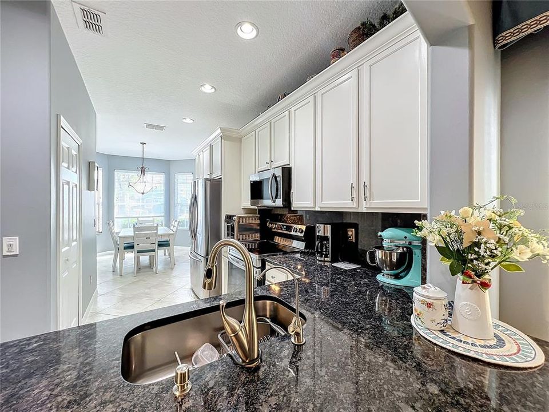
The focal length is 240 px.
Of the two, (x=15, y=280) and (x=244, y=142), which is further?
(x=244, y=142)

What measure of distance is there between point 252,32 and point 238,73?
1.98 feet

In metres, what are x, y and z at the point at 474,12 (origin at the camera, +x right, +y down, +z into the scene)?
(0.85, -0.82, 1.01)

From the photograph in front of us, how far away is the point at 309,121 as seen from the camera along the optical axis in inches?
83.5

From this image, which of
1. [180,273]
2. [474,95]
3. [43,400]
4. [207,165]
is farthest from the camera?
[180,273]

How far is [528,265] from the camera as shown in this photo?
3.65 ft

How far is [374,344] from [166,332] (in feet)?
2.86

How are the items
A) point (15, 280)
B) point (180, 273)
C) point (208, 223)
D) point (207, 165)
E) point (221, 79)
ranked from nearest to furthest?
point (15, 280)
point (221, 79)
point (208, 223)
point (207, 165)
point (180, 273)

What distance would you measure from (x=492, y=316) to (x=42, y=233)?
2.62 metres

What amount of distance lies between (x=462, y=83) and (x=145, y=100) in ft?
10.9

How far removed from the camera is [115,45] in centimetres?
200

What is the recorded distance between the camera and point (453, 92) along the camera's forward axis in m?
1.07

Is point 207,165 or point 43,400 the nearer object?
point 43,400

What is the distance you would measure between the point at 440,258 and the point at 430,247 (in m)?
0.16

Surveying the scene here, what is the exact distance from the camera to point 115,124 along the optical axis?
406cm

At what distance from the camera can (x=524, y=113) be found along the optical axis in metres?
1.12

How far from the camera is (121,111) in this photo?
346 cm

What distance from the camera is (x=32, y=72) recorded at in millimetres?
1546

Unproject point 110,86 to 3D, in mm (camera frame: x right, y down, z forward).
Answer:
(-1860, -1355, 2711)

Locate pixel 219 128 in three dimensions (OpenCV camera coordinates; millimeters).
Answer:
(-753, -1057, 3270)

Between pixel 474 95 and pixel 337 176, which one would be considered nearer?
pixel 474 95

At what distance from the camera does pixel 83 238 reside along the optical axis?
2742 millimetres

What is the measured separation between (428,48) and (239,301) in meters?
1.59
